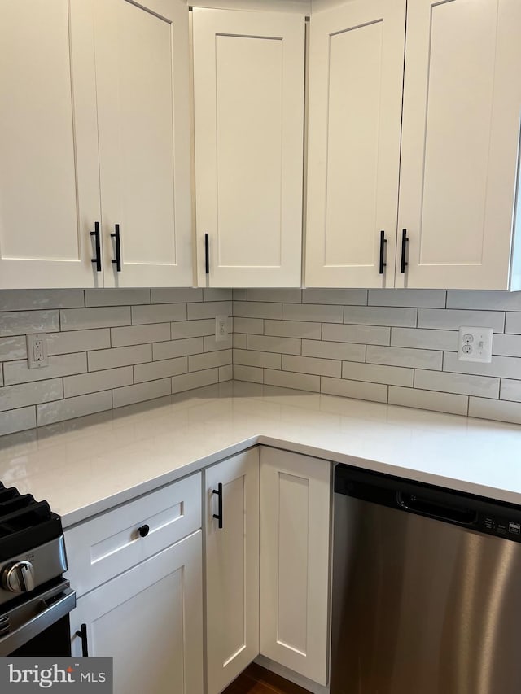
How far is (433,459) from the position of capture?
4.50 ft

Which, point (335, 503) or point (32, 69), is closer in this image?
point (32, 69)

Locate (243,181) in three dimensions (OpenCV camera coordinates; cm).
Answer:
(-6, -57, 173)

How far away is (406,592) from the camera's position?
137cm

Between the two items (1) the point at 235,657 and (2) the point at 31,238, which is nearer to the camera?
(2) the point at 31,238

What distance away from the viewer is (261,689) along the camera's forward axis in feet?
5.75

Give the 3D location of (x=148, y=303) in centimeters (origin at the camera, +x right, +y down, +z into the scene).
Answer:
(-44, -17, 197)

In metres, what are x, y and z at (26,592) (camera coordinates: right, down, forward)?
(-0.45, 0.48, 0.96)

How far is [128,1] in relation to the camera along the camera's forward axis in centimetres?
144

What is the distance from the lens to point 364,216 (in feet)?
5.36

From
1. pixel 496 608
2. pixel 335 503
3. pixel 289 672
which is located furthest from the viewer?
pixel 289 672

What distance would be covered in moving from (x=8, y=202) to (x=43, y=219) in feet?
0.31

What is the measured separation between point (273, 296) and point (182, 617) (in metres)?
1.34

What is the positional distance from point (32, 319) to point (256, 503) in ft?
3.07

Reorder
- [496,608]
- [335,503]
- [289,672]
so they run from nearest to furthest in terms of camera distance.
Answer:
[496,608], [335,503], [289,672]

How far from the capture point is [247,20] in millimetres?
1653

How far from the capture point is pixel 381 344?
1964mm

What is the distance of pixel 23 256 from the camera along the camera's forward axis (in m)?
1.25

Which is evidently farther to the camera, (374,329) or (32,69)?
(374,329)

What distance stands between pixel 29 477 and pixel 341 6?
1690 mm

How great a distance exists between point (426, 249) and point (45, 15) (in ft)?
3.97

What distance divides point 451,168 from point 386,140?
229 mm

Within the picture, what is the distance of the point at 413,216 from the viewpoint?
5.07 feet
